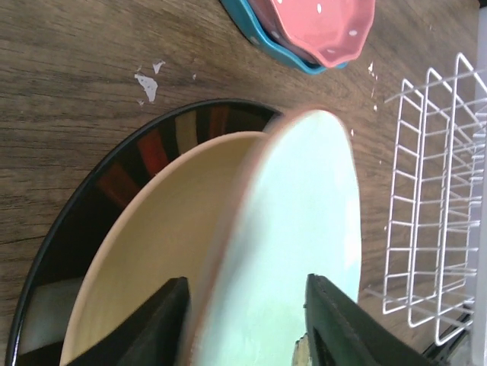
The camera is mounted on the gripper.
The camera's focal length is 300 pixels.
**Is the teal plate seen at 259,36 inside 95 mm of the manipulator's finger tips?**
Nope

